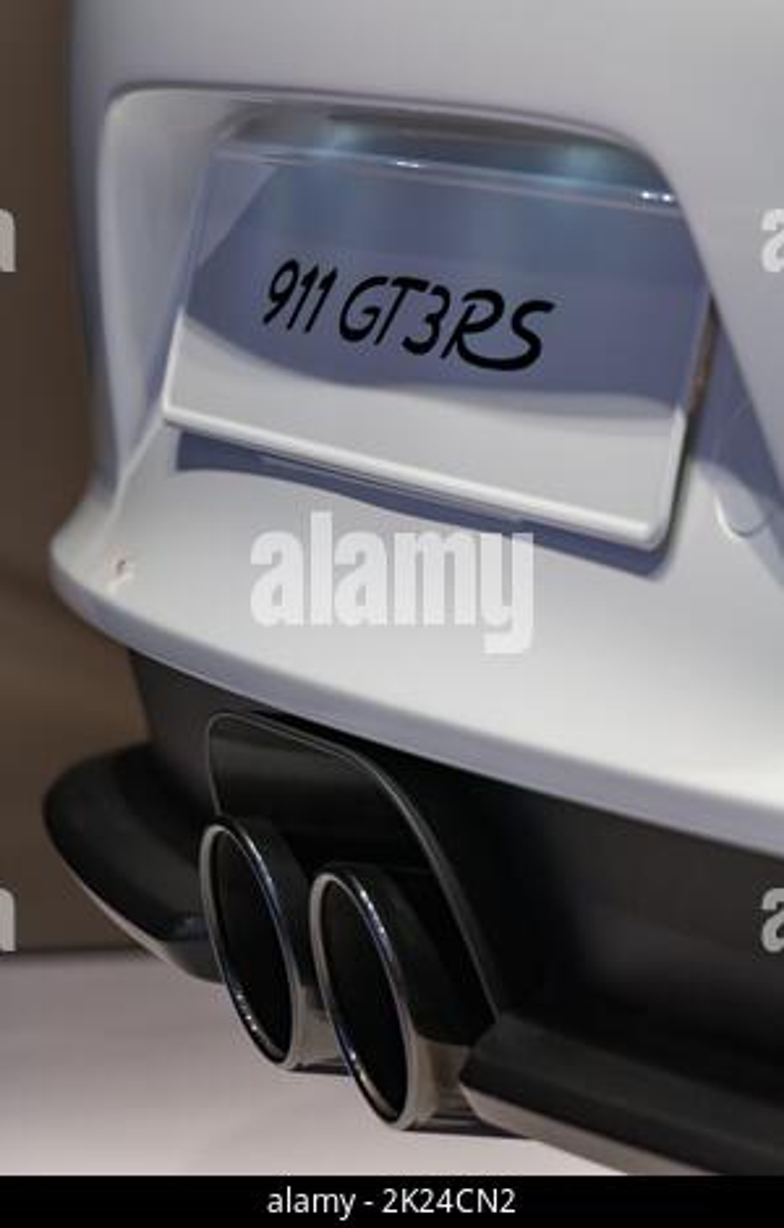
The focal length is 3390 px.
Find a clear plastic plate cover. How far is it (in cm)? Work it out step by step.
Position in the image: (445, 317)
Edges: (194, 249), (696, 380)
Apparent span = √((696 − 194)² + (380 − 249)²) = 519 px
Actual span ≈ 23.0 cm
Depth = focal length × actual span / apparent span = 3390 × 23.0 / 519 = 150.2 cm
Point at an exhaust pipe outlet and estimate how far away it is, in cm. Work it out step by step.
Position in the image: (398, 994)
Edges: (359, 866), (440, 1132)
Apparent span = √((440 − 359)² + (1132 − 866)²) = 278 px
Actual span ≈ 12.8 cm
Depth = focal length × actual span / apparent span = 3390 × 12.8 / 278 = 156.1 cm
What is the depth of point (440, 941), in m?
1.548
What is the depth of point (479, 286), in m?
1.490
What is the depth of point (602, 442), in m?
1.432
